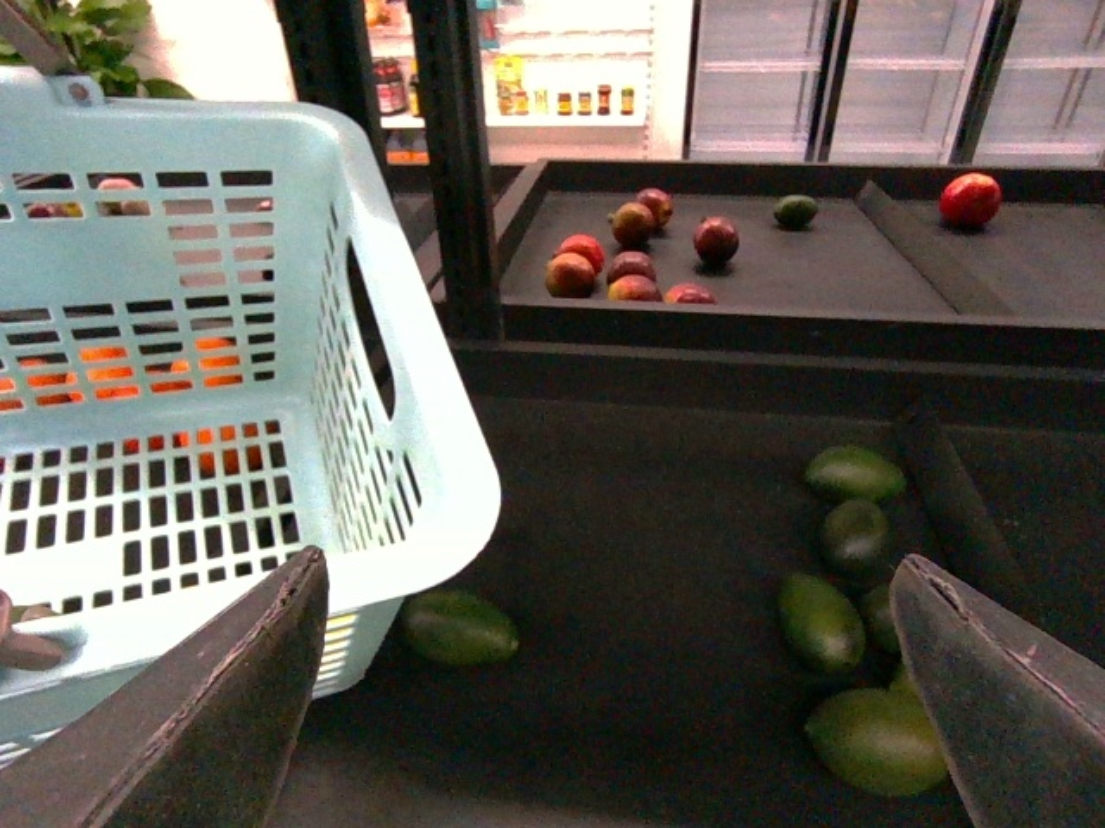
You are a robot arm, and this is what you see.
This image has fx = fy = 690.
Would the NumPy slice img[:, img.shape[1] // 2:] include the part of the basket located at <201, 430>?
(A) no
(B) yes
Answer: (A) no
Pulling the basket located at <201, 430> to centre it in the picture: is the leading edge its left or right side?
(A) right
(B) left
Answer: (A) right
